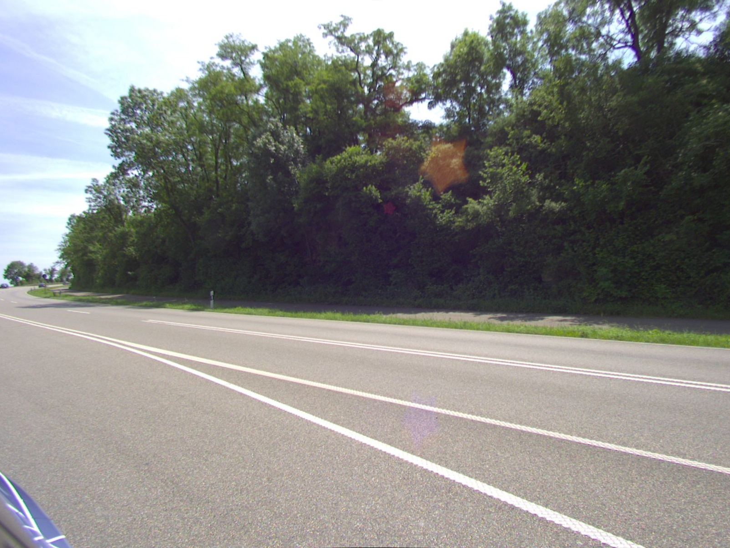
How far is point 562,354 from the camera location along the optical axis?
27.4ft

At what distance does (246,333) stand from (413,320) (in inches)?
266

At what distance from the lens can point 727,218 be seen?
50.6 ft

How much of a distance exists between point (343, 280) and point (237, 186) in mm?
18203

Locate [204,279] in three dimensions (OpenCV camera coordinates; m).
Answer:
(-14.42, 0.48, 41.46)

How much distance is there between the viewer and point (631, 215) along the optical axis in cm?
1749

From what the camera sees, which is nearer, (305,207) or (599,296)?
(599,296)

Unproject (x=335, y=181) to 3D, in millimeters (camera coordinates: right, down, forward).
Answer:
(-1614, -5014, 25299)

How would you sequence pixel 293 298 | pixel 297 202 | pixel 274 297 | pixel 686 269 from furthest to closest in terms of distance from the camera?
pixel 274 297 > pixel 293 298 > pixel 297 202 > pixel 686 269

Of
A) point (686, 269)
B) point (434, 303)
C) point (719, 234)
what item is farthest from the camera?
point (434, 303)

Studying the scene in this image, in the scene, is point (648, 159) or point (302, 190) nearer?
point (648, 159)

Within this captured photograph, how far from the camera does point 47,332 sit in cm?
1470

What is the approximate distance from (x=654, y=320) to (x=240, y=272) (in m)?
29.1

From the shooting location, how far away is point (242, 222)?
34851 mm

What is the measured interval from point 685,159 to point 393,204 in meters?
13.6

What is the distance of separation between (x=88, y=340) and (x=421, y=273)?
15.6 m

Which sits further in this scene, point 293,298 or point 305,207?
point 293,298

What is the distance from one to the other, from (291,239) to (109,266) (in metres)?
47.0

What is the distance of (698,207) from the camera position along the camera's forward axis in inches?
632

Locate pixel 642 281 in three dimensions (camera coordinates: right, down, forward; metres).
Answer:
(10.34, 0.25, 16.66)

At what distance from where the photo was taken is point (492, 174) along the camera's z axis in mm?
20482

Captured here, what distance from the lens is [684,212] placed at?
15946 mm

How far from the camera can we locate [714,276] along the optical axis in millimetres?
15293
